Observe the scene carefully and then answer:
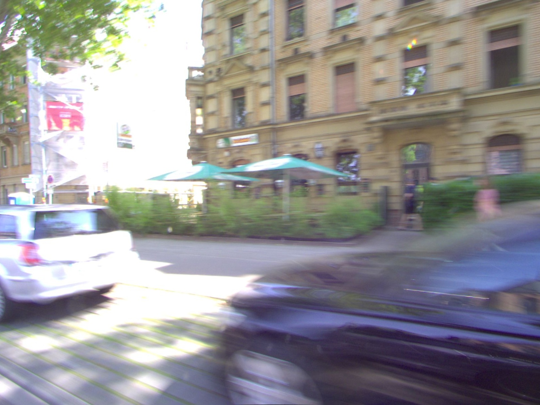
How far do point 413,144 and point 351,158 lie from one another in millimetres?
6023

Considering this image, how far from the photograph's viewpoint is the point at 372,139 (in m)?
14.7

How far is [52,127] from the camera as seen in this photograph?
25457 millimetres

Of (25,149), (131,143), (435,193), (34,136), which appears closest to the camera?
(435,193)

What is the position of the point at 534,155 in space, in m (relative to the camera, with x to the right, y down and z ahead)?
(9.43, -1.61, 11.80)

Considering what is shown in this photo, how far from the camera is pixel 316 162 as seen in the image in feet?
52.8

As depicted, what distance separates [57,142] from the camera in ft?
83.8

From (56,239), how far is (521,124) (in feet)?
47.6

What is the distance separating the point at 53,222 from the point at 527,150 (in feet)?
47.8

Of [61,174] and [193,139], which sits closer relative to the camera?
[193,139]

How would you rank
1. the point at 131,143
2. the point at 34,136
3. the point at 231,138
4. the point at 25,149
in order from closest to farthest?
1. the point at 131,143
2. the point at 231,138
3. the point at 34,136
4. the point at 25,149

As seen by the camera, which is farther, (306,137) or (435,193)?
(306,137)

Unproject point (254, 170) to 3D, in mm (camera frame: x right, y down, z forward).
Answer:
(-586, -1168, 12477)

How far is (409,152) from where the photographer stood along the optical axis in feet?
46.6

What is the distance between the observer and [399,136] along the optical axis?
14032 millimetres

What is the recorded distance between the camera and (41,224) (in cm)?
419

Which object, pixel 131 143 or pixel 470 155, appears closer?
pixel 470 155

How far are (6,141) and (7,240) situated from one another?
3555cm

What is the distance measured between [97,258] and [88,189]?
2449cm

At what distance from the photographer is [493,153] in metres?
12.8

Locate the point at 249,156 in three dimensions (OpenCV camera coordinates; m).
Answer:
(-1.09, -2.39, 17.89)

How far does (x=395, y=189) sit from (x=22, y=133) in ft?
108

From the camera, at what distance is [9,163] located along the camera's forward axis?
3258 cm
